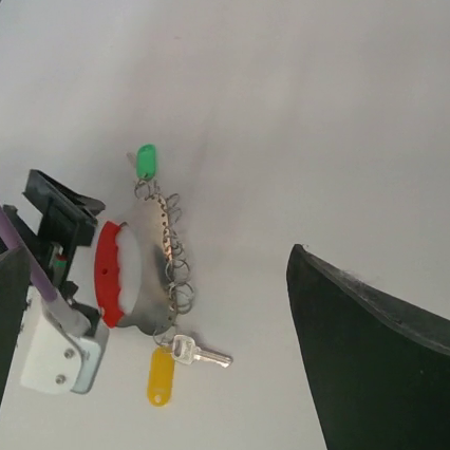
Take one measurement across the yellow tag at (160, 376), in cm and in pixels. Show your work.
Real size ≈ 4.9 cm
Endpoints: (157, 406), (164, 347)
Size in the image = √((164 − 157)² + (406 − 347)²) = 59 px
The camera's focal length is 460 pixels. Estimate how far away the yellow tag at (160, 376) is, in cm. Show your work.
Distance = focal length × real size ÷ size in the image = 460 × 4.9 ÷ 59 = 38.2 cm
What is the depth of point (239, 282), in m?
0.402
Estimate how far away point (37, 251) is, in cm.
31.6
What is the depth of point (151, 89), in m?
0.566
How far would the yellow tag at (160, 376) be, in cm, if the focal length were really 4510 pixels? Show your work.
Distance = focal length × real size ÷ size in the image = 4510 × 4.9 ÷ 59 = 374.6 cm
